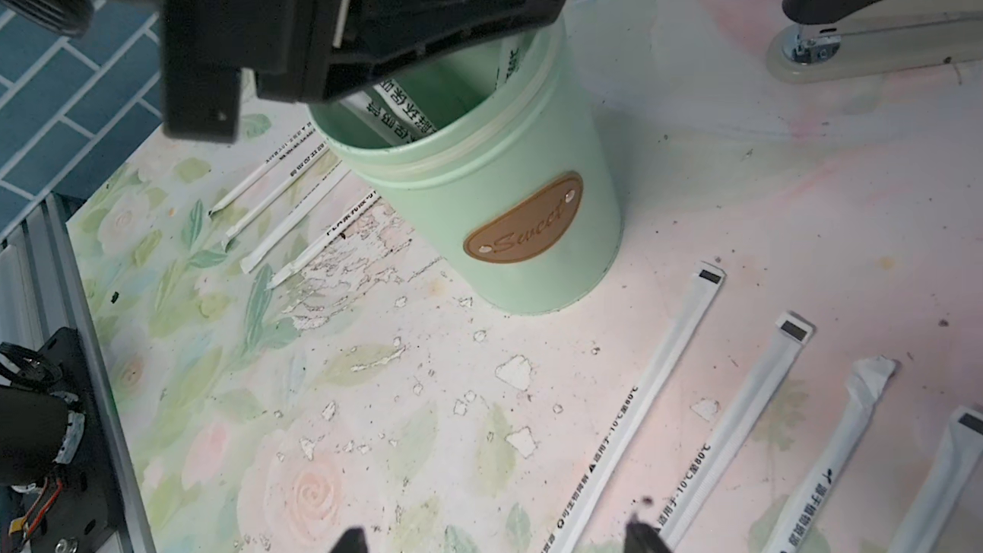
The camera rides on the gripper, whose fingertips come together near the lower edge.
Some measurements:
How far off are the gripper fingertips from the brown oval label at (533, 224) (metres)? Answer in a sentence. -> Measured at the fingertips, my distance to the brown oval label at (533, 224) is 0.155 metres.
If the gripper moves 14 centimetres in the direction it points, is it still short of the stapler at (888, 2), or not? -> Yes.
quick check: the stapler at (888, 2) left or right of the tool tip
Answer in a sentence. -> To center on the stapler at (888, 2), the arm must translate right.
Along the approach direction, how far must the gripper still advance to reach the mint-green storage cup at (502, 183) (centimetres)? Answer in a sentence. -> The remaining forward travel before the fingers are even with the mint-green storage cup at (502, 183) is 13.7 centimetres.
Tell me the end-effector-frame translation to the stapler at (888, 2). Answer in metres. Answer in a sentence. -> The hand-frame displacement from the fingertips to the stapler at (888, 2) is 0.195 metres to the right, 0.078 metres up and 0.214 metres forward.
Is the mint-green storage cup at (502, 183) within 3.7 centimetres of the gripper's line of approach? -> Yes.
